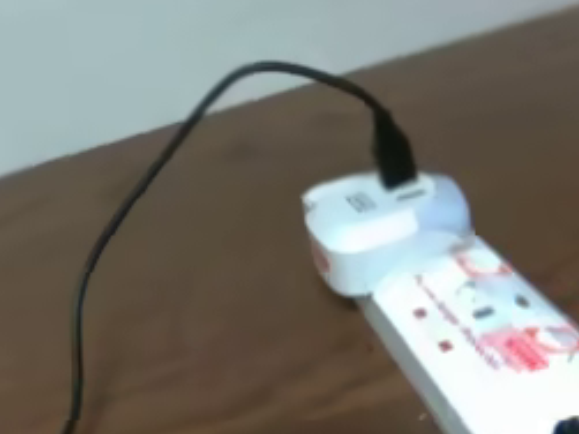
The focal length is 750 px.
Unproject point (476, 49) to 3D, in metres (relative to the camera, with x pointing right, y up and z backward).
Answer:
(0.143, 0.132, -0.641)

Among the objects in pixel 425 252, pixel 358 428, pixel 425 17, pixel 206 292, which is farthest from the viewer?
pixel 425 17

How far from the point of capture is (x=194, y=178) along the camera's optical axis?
1.756 ft

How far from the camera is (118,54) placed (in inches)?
22.94

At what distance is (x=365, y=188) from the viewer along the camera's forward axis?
0.364m

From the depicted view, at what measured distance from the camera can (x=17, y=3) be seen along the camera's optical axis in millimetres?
541

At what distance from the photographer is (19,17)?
1.792 feet

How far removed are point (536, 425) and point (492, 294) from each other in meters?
0.073

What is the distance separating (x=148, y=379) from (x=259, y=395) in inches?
2.29

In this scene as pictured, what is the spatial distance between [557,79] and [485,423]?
35.1cm

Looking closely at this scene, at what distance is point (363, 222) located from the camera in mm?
346

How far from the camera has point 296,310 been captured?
1.289ft

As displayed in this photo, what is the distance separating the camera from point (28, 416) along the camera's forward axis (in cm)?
34.9

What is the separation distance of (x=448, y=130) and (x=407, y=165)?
0.186 metres

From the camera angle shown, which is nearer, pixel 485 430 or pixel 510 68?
pixel 485 430

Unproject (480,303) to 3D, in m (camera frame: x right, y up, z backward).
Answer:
(0.078, -0.037, -0.337)

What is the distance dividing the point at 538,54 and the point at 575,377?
37.4 cm

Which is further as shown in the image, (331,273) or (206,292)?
(206,292)

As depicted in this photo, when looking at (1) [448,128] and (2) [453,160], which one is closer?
(2) [453,160]

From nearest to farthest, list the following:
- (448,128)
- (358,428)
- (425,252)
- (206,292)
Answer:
(358,428), (425,252), (206,292), (448,128)

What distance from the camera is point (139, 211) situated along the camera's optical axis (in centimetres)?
50.9

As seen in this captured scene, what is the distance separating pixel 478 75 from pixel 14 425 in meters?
0.426

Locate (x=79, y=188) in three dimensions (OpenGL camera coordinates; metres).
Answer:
(-0.160, 0.022, -0.553)
